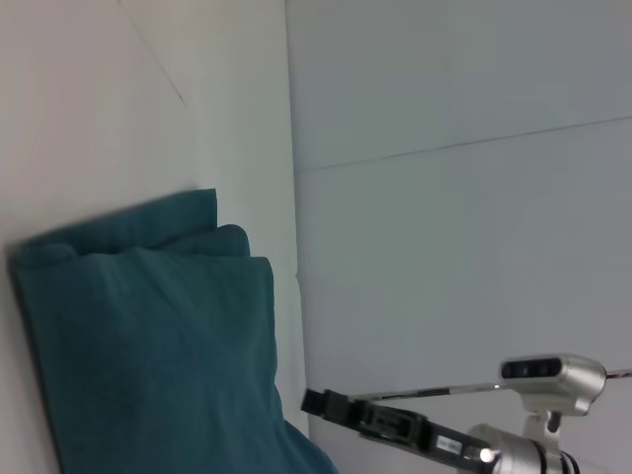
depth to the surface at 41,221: 28.4 centimetres
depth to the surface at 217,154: 57.7 centimetres
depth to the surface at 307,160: 100.6 centimetres
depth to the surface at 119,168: 37.1 centimetres
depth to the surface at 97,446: 27.5 centimetres
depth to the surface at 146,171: 41.0 centimetres
